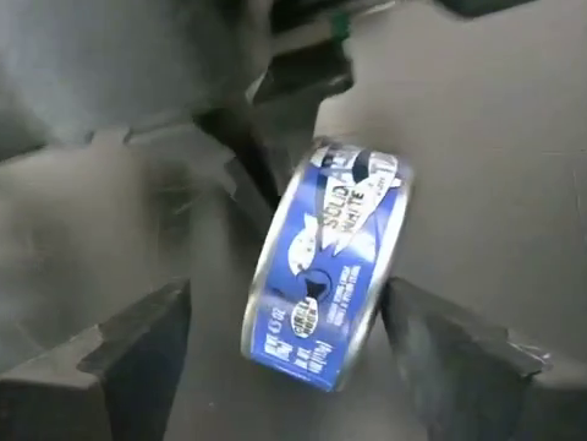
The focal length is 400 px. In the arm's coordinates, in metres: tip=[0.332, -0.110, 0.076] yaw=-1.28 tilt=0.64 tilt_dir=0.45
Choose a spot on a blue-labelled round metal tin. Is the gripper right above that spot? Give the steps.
Blue-labelled round metal tin: at (328, 262)
Where the gripper would land: (288, 293)
Gap right in the image ≈ 0.011 m
Gap up in the image ≈ 0.007 m
Image right, in the arm's axes = (cos(yaw), sin(yaw)) = (cos(-1.28), sin(-1.28)) = (0.287, -0.958)
Image up, in the arm's axes = (-sin(yaw), cos(yaw)) = (0.958, 0.287)
Move = gap right * image right + gap up * image up = 0.011 * (0.287, -0.958) + 0.007 * (0.958, 0.287) = (0.010, -0.009) m
New position = tip + move = (0.332, -0.110) + (0.010, -0.009) = (0.342, -0.119) m
Distance to move = sqrt(0.010^2 + (-0.009)^2) = 0.013 m
Lined up (within 0.02 m)? 0.013 < 0.02, so yes
